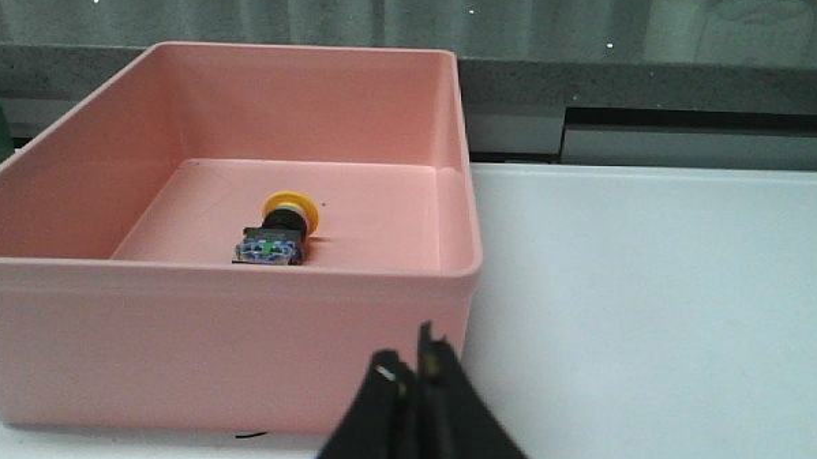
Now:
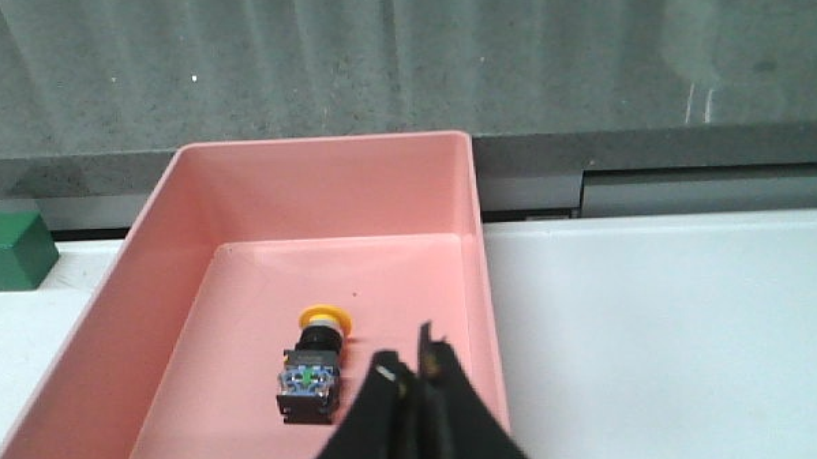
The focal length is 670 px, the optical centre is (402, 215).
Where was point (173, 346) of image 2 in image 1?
[126, 232]
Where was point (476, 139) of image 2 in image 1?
[461, 62]
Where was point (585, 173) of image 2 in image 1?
[568, 111]
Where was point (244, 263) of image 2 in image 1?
[211, 175]
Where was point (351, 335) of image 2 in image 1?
[317, 233]
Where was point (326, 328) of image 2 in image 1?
[291, 213]
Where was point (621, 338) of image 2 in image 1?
[597, 254]
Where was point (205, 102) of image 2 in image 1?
[186, 21]
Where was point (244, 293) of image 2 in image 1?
[208, 196]
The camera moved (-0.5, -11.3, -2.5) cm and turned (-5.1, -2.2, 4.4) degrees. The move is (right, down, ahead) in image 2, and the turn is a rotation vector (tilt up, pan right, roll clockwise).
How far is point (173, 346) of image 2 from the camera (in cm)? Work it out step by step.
In image 1: (126, 232)
Lens distortion: small
Corrected for the turn = (126, 232) rotated by (5.1, 2.2, -4.4) degrees = (155, 192)
Parallax in y = 192 - 346 = -154 px
Pixels from centre = 192 - 215 = -23 px
Depth = (focal length · move down - pixels from centre · move ahead) / parallax = (670 · (-11.3) - (-23) · (-2.5)) / (-154) = (-7571 - 57.5) / (-154) = -7628.5 / (-154) = 49.5 cm
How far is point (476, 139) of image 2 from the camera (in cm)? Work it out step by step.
In image 1: (461, 62)
Lens distortion: small
Corrected for the turn = (461, 62) rotated by (5.1, 2.2, -4.4) degrees = (474, -8)
Parallax in y = -8 - 139 = -147 px
Pixels from centre = -8 - 215 = -223 px
Depth = (focal length · move down - pixels from centre · move ahead) / parallax = (670 · (-11.3) - (-223) · (-2.5)) / (-147) = (-7571 - 557.5) / (-147) = -8128.5 / (-147) = 55.3 cm
